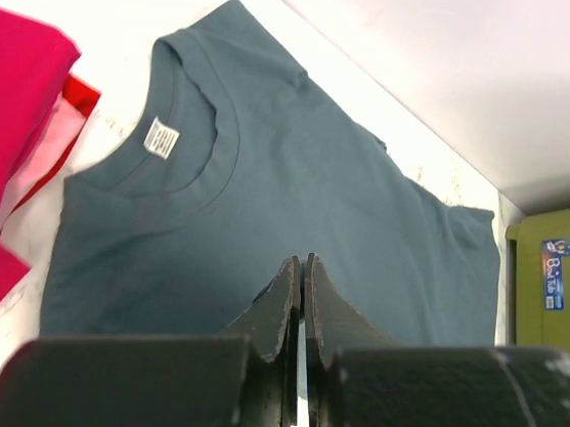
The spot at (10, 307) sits 270 millimeters from the camera.
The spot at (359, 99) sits 533 millimeters from the camera.
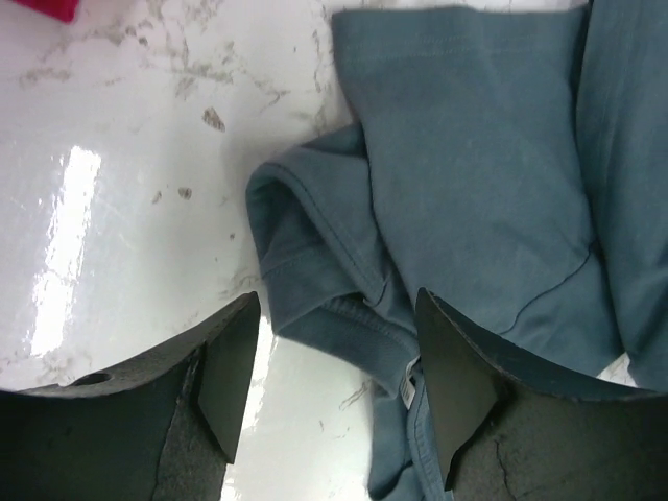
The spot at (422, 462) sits 238 millimeters from the camera.
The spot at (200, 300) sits 185 millimeters from the camera.
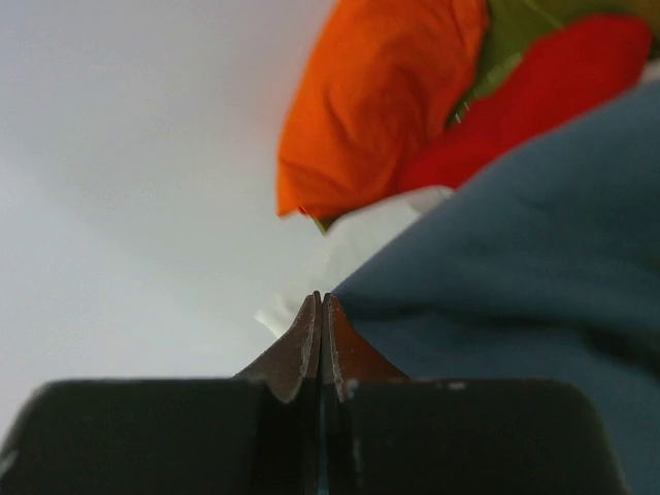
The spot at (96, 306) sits 482 millimeters from the camera.
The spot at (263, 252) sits 531 millimeters from the camera.
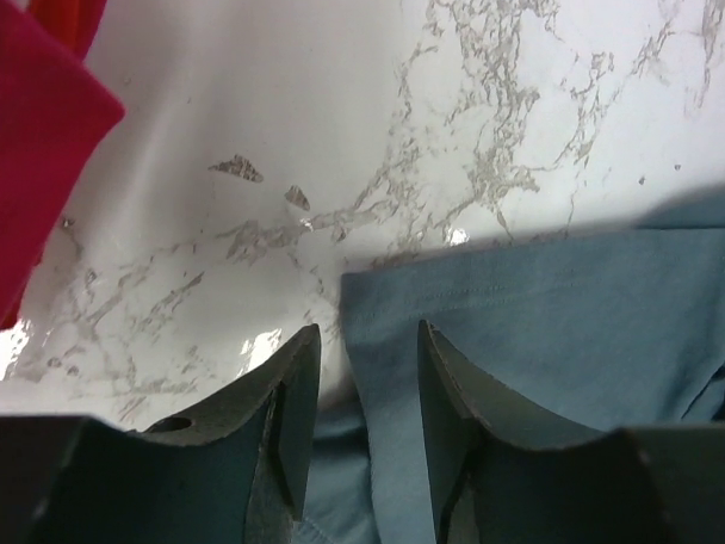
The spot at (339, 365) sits 173 millimeters from the camera.
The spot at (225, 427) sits 72 millimeters from the camera.
